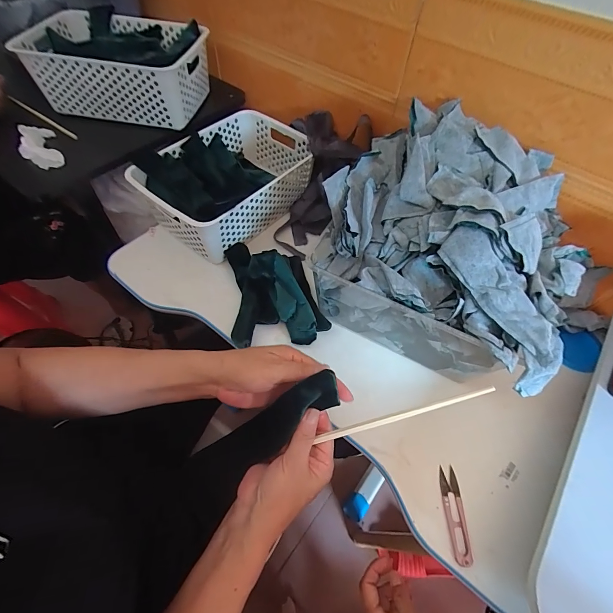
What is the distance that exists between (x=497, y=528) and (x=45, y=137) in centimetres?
101.2

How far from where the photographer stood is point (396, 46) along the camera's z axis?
20.01 inches

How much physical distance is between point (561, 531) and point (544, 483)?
0.303 ft

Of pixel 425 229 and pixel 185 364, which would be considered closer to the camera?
pixel 185 364

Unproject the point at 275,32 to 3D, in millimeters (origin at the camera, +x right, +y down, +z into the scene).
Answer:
(-71, -633, 761)

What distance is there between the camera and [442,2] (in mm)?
442

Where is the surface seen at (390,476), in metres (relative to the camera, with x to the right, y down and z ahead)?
(0.109, 0.221, 0.428)

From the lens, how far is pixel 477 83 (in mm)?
493

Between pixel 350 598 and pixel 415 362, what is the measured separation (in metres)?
0.74

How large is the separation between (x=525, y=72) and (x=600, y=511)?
54.7cm

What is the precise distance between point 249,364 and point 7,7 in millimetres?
1050

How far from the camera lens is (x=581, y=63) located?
1.330ft

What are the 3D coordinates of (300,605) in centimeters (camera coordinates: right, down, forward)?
(-1.5, 77.3, 85.3)

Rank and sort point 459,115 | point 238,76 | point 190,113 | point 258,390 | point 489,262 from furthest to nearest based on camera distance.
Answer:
point 238,76 > point 190,113 > point 459,115 > point 489,262 > point 258,390

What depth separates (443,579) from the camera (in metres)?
0.84

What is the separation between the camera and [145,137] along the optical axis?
0.73 meters

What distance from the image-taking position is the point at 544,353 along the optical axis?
0.36 metres

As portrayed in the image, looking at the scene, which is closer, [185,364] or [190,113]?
[185,364]

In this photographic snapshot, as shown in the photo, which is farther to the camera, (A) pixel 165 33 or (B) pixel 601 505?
(A) pixel 165 33

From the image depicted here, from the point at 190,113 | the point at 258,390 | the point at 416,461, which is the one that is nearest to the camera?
the point at 258,390

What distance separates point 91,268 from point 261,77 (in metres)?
0.68

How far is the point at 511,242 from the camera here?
1.218ft

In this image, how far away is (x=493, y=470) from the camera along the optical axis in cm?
43.5
